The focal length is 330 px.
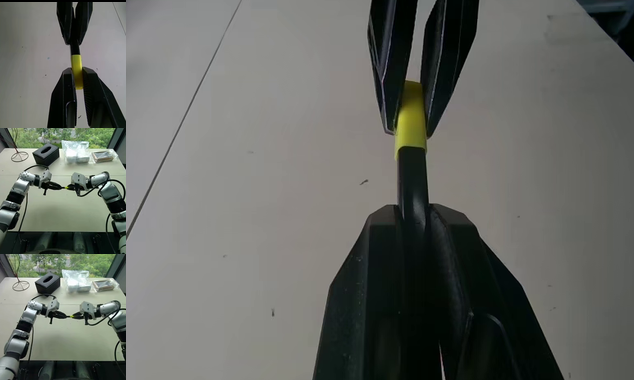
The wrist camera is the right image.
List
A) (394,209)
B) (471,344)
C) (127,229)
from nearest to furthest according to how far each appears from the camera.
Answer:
(471,344) → (394,209) → (127,229)

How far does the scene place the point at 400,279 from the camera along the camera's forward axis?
64 mm

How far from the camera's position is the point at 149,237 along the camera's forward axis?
0.664 feet

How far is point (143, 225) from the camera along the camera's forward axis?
20.8 centimetres

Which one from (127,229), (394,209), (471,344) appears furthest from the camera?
(127,229)

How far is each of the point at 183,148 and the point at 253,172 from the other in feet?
0.231

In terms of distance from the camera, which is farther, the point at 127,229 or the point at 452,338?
the point at 127,229

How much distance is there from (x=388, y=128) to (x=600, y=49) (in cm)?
27.0

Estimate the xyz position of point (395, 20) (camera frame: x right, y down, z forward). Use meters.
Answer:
(0.005, -0.057, 0.108)

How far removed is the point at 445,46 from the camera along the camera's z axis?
103 millimetres

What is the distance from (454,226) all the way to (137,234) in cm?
21.6

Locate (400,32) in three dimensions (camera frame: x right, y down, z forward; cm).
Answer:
(0.7, -5.4, 10.9)

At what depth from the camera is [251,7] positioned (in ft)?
1.264

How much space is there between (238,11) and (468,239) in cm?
42.6

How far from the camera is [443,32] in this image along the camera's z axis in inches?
4.03

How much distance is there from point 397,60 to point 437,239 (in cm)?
6.5

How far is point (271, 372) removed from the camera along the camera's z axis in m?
0.146

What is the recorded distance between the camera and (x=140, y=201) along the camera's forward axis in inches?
8.28

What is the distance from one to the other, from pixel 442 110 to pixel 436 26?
28mm

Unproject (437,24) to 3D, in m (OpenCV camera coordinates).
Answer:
(0.019, -0.056, 0.108)

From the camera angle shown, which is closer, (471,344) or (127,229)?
(471,344)

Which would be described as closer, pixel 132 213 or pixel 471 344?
pixel 471 344

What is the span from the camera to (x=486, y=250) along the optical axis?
0.234 feet
